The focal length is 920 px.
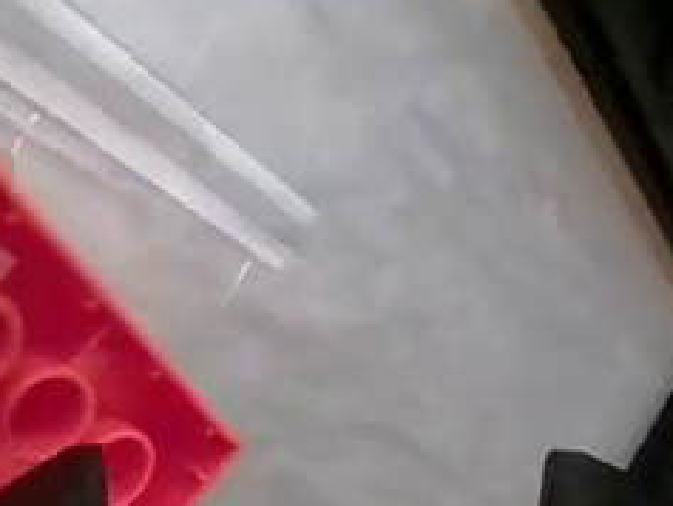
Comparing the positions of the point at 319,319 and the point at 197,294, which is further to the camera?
the point at 319,319

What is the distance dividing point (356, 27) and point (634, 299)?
15.0 centimetres

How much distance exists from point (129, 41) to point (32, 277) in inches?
1.67

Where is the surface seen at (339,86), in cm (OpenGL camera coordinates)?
(0.0, 2.8, -16.2)

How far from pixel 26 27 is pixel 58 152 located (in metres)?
0.02

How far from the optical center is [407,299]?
0.645 ft

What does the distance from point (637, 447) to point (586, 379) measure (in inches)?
2.52

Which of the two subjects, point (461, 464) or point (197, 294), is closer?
point (197, 294)

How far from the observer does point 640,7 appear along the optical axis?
0.655 feet

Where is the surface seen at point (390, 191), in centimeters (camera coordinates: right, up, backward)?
(1.0, 1.1, -18.1)

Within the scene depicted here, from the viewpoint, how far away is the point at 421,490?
22.7 centimetres

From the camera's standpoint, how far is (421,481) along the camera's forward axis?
0.23m

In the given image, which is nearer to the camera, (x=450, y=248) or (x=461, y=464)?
(x=450, y=248)

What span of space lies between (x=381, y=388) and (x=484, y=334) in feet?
0.12

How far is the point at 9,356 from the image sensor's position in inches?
4.03

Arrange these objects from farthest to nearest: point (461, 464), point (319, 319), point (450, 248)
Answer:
point (461, 464), point (450, 248), point (319, 319)

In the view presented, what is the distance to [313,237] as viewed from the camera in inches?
6.67

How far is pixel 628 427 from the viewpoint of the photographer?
307 millimetres

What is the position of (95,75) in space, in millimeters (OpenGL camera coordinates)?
(-34, 24, -127)

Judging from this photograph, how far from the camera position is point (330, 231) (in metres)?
0.17

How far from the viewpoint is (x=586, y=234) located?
0.792ft

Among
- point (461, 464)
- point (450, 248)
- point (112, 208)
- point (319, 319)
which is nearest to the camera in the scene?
point (112, 208)
